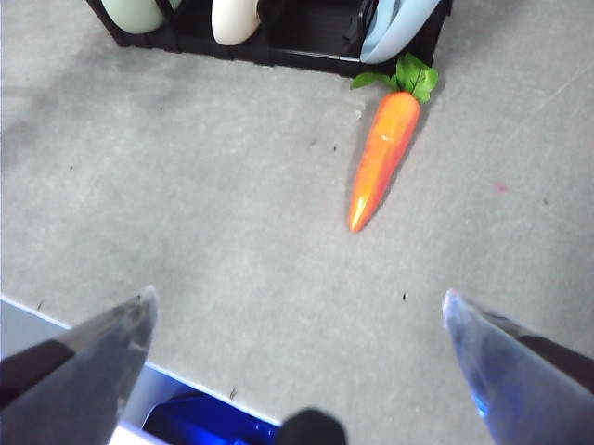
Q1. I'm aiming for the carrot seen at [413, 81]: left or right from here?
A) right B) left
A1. A)

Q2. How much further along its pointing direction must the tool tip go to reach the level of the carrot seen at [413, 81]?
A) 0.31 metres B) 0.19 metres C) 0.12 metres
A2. A)

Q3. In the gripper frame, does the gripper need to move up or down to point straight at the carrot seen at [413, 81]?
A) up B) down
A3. A)

